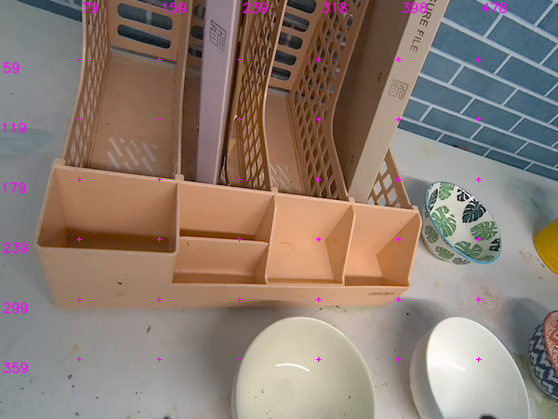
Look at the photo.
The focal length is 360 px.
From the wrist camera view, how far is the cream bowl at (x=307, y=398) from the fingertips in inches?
10 in
